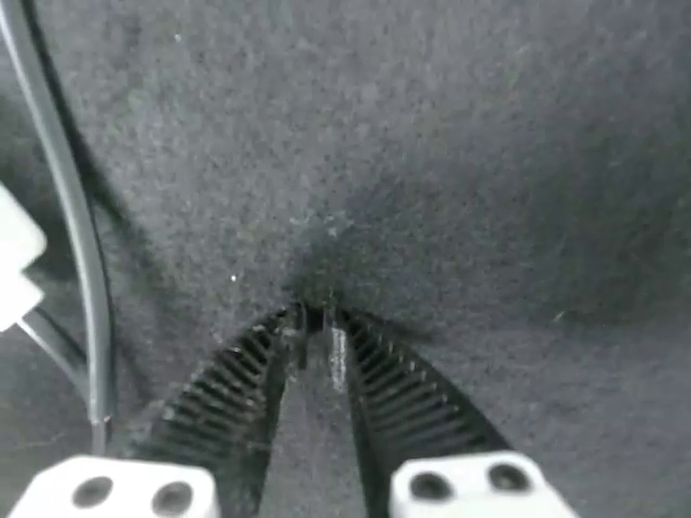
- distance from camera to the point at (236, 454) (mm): 82
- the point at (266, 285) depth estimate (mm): 112
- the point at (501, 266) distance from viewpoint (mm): 107
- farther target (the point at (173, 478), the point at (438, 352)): point at (438, 352)
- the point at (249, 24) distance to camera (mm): 86
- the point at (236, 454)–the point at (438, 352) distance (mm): 57
